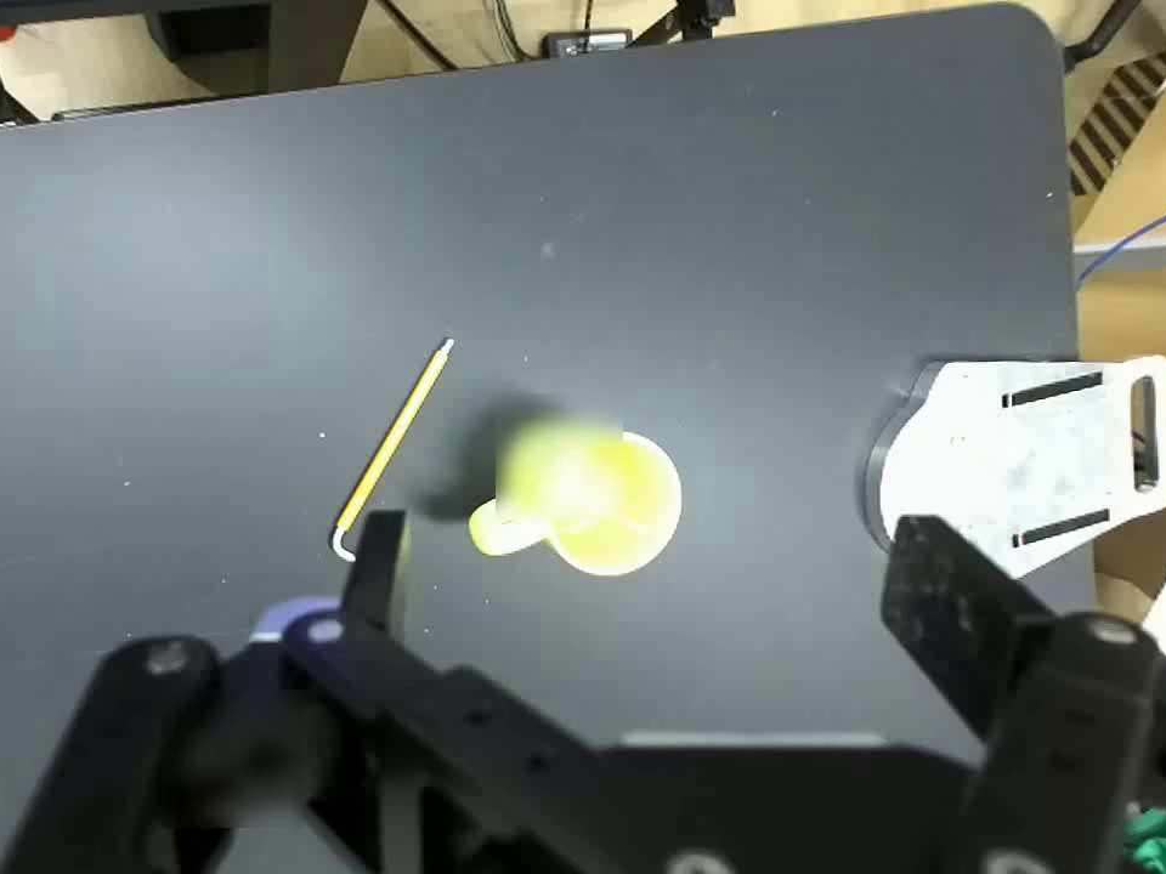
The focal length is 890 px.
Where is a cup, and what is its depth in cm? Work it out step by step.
Pixel: (587, 499)
Edges: (499, 482), (679, 516)
Size in the image = √((679 − 499)² + (516 − 482)²) = 183 px
Real size ≈ 11.7 cm
Distance from the camera = focal length × real size ÷ size in the image = 890 × 11.7 ÷ 183 = 56.9 cm
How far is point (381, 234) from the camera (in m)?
0.565
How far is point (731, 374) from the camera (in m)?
0.641
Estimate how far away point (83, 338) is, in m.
0.529
